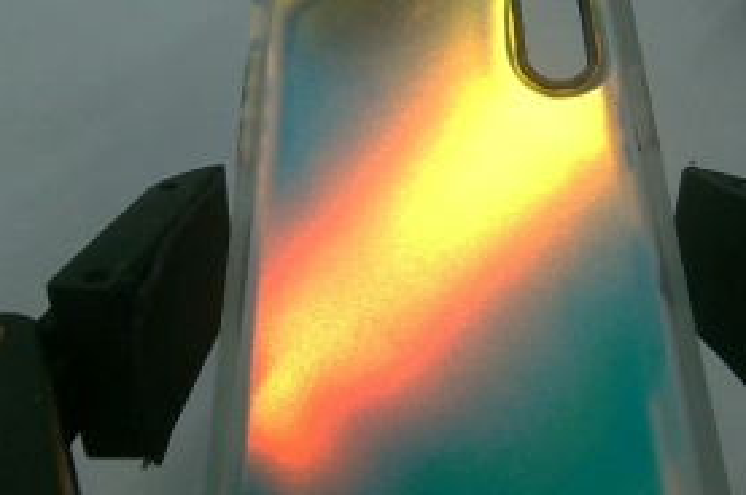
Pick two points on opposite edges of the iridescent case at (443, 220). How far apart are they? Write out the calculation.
True size ≈ 6.4 cm
Opposite edges: (235, 222), (669, 218)
Size in pixels = √((669 − 235)² + (222 − 218)²) = 434 px
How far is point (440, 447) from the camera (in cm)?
7.5
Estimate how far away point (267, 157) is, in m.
0.092
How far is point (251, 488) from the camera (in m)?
0.071
